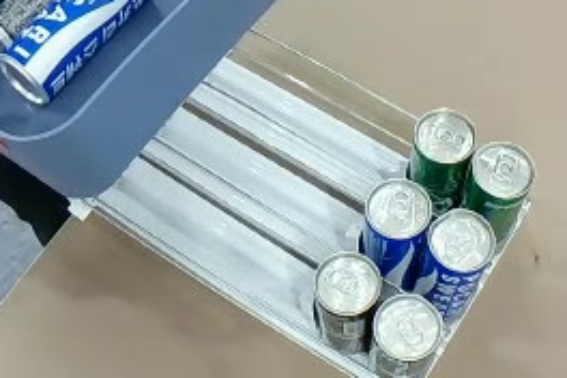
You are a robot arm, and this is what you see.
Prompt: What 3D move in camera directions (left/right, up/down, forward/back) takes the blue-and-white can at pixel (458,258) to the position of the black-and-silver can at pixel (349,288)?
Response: Left 0.082 meters; down 0.023 meters; forward 0.008 meters

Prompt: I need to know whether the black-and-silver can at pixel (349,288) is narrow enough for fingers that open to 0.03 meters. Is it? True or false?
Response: False

